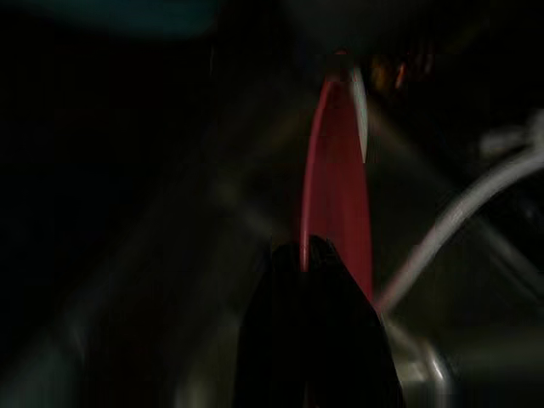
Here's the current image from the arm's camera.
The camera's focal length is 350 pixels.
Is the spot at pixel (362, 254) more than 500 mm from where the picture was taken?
Nope.

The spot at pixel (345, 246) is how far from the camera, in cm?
21.6 cm.

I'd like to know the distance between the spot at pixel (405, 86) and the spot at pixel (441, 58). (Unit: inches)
It comes to 1.5 in.

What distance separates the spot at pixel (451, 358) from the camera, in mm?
Close to 471 mm.

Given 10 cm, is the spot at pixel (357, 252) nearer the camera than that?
Nope.

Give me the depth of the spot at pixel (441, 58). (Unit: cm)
That's 32.8 cm.

